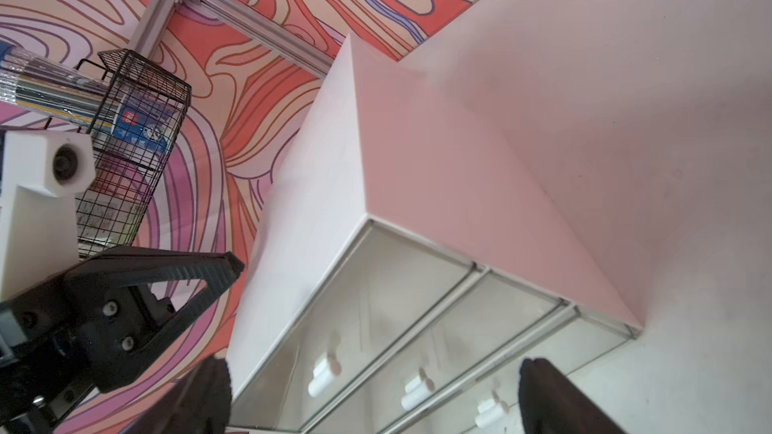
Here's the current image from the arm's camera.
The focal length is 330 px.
### Tell me the sideways offset of the drawer at (500, 307) relative to the end effector.
It's 45 mm right.

